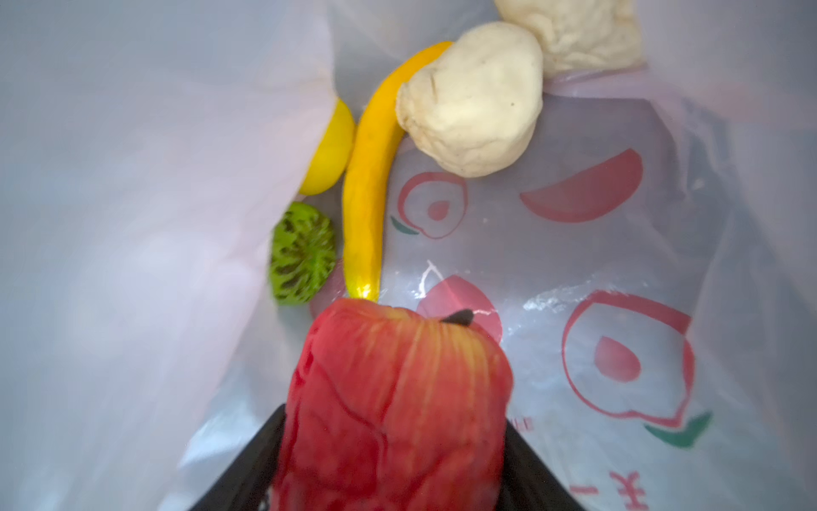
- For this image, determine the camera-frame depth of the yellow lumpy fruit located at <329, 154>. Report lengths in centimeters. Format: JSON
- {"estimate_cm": 18.9}
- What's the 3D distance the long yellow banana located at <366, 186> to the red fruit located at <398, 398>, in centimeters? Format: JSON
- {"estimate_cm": 15.1}
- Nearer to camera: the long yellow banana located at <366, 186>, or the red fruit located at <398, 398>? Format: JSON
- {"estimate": "red fruit"}
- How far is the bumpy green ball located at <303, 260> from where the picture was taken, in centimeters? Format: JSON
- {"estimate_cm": 19.0}
